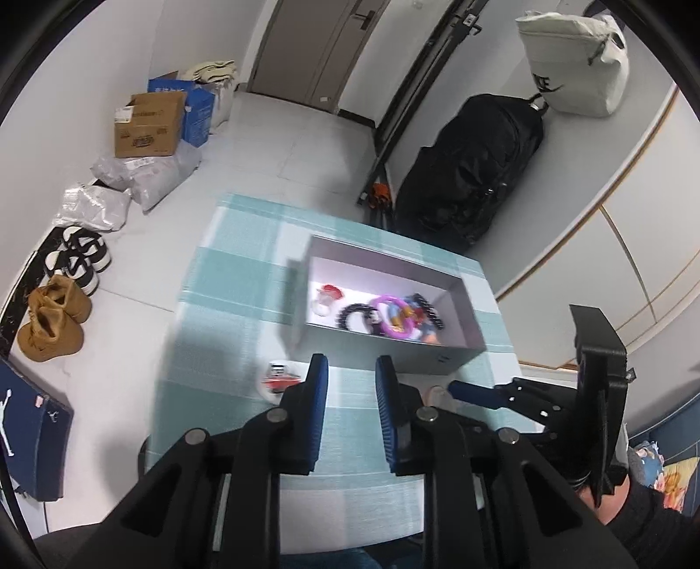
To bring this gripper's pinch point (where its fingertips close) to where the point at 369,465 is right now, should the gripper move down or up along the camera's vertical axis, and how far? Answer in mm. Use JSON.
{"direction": "down", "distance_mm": 106}

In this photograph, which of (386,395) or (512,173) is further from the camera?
(512,173)

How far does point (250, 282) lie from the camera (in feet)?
0.84

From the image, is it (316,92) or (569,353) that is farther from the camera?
(316,92)

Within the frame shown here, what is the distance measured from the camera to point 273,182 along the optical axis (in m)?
1.08

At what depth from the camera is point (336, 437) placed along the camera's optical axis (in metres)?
0.20

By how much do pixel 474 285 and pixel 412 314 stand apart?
18.6 cm

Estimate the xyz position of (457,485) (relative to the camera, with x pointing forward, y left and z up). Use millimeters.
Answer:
(51, -27, -46)

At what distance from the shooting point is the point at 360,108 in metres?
1.98

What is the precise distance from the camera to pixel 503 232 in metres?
0.52

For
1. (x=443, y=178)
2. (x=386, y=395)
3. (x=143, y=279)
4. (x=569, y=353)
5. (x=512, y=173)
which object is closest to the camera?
(x=386, y=395)

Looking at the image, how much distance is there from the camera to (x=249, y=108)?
152.1 centimetres

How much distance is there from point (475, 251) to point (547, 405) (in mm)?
507

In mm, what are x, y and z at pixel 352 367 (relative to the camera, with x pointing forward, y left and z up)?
(244, -3, -64)

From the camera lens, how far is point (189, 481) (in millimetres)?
46

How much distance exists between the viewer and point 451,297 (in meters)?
0.31

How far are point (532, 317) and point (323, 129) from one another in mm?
1813

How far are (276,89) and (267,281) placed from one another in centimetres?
244.1

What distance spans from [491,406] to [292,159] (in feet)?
4.61

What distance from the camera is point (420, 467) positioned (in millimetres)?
68

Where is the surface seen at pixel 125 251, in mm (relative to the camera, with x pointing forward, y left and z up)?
(616, 700, 144)

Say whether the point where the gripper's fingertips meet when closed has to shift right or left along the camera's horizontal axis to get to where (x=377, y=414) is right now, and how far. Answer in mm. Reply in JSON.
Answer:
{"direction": "right", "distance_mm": 26}

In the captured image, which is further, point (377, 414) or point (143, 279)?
point (143, 279)

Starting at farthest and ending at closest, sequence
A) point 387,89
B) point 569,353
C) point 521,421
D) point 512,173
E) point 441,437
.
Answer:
point 387,89 > point 569,353 > point 512,173 > point 521,421 > point 441,437

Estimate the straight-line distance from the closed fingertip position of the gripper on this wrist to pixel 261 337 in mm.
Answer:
125

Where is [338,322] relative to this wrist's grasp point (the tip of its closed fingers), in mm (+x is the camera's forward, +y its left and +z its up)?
(137, 11, 11)

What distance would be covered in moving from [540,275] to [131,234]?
1146 millimetres
